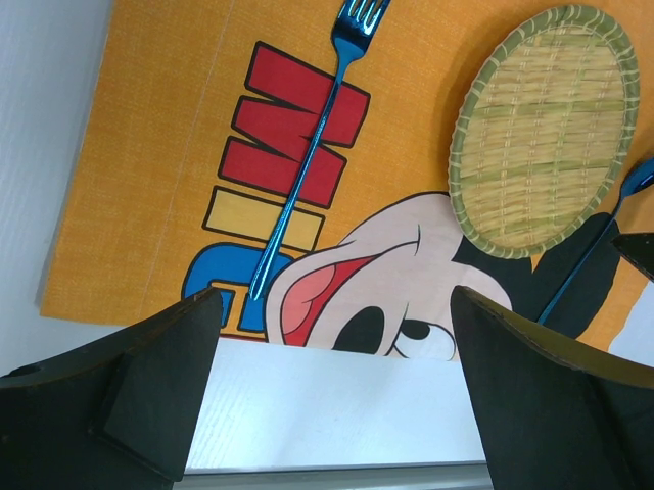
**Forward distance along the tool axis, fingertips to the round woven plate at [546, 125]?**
Approximately 7.1 in.

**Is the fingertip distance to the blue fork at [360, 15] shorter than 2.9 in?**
No.

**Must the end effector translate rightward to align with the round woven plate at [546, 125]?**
Yes.

